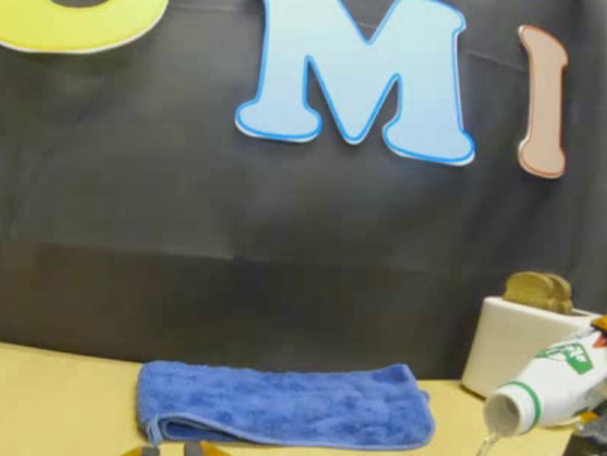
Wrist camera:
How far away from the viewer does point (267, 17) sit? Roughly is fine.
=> About 68 centimetres.
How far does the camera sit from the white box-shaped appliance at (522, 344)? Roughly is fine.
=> That's 65 centimetres.
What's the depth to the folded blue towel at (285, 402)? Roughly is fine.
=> Looks like 53 centimetres.
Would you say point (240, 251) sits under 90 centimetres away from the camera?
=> yes
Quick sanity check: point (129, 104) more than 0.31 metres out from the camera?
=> yes
